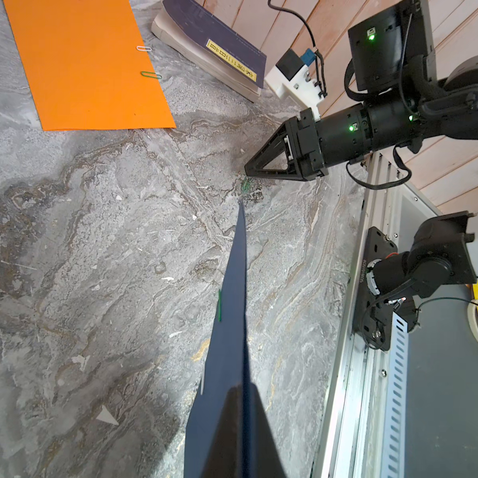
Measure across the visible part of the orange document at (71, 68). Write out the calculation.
Physical span: about 14.2 cm
Edges: (28, 82), (136, 48)
Span in the image = sqrt((136 - 28)^2 + (82 - 48)^2) = 113 px
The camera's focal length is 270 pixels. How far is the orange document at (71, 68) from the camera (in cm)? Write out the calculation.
Distance = focal length * physical span / span in the image = 270 * 14.2 / 113 = 33.9 cm
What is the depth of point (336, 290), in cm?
39.6
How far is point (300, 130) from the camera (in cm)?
30.5
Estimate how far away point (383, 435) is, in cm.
34.6
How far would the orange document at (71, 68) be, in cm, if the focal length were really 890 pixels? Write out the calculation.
Distance = focal length * physical span / span in the image = 890 * 14.2 / 113 = 111.8 cm
